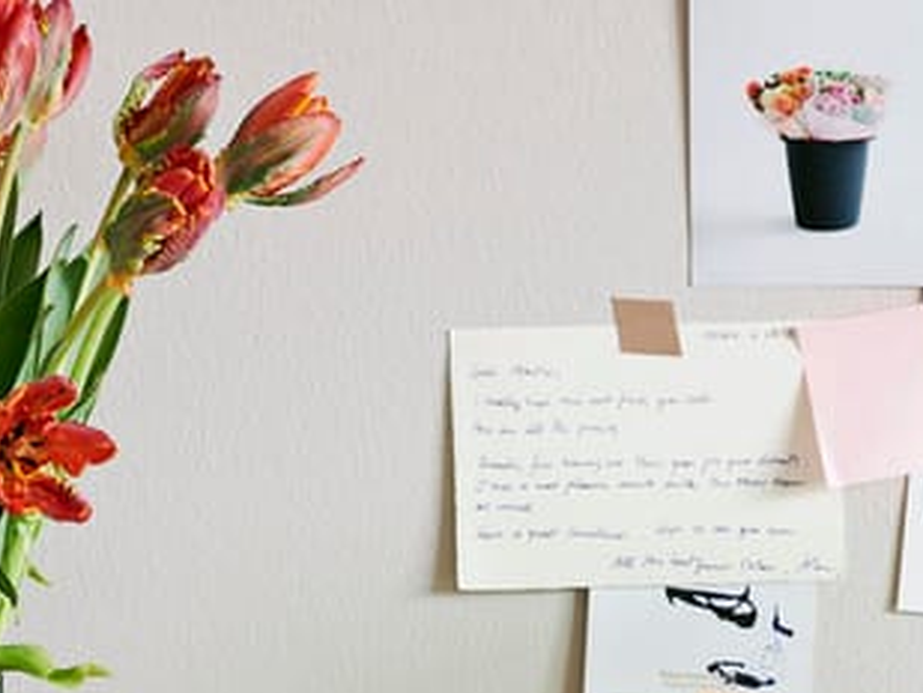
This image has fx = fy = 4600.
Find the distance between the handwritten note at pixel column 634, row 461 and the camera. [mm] 2250 millimetres
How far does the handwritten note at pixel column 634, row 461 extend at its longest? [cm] 18.7 centimetres
